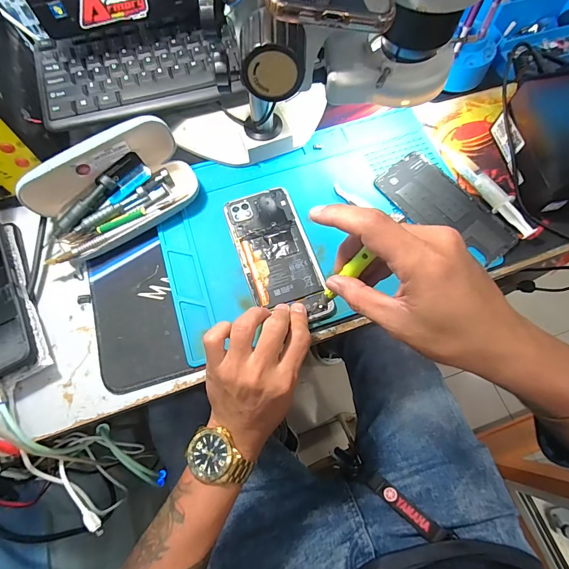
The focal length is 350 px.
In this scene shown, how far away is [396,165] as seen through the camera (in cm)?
40.6

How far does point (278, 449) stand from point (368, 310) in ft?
1.284

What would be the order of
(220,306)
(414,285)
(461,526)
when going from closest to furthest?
(414,285), (220,306), (461,526)

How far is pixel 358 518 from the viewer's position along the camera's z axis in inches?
16.51

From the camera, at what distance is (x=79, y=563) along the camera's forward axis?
0.417 meters

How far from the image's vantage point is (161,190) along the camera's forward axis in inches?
15.29

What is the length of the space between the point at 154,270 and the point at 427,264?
0.281 metres

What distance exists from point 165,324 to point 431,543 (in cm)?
36.8

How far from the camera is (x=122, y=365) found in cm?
33.6

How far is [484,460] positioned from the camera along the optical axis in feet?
1.449

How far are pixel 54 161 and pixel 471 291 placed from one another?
0.367 metres

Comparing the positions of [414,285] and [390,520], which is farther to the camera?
[390,520]

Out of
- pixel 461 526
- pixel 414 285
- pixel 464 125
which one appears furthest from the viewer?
pixel 464 125

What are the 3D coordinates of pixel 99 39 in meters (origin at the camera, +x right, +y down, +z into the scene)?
(-0.216, -0.286, 0.404)

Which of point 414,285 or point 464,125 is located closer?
point 414,285

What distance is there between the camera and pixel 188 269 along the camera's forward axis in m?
0.369

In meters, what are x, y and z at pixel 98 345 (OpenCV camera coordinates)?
(-0.185, 0.061, 0.344)

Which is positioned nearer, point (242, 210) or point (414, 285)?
point (414, 285)

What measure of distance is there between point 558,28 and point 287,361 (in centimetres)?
54.0

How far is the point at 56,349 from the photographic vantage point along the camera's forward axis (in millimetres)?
345

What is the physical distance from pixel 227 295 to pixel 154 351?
0.090m

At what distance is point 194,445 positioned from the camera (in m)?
0.309

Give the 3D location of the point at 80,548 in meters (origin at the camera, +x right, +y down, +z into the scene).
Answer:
(-0.251, 0.323, 0.425)
